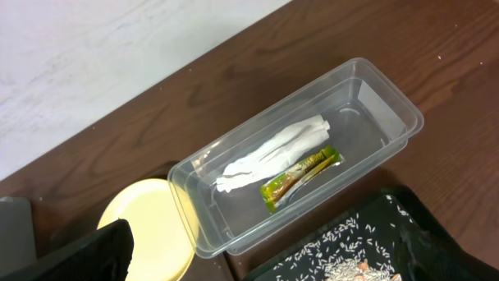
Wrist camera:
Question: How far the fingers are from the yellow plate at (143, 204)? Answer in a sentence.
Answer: It measures 0.432 metres.

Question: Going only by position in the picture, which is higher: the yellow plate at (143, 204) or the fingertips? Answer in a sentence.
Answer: In the picture, the yellow plate at (143, 204) appears higher than the fingertips.

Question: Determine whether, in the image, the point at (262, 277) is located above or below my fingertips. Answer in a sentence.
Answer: In the image, the point at (262, 277) is below the fingertips.

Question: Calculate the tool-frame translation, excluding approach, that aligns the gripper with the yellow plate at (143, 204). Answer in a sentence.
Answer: Move 0.209 metres left and 0.217 metres down.

